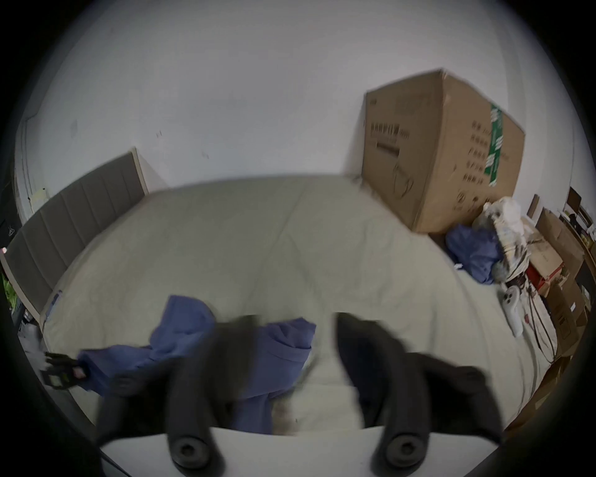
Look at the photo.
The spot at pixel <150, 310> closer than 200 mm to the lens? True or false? False.
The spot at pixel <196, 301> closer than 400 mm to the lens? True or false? True.
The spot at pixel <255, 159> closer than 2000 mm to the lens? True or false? True.
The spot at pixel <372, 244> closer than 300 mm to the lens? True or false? False.
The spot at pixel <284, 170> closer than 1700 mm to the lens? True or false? True.
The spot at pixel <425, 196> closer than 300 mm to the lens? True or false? False.
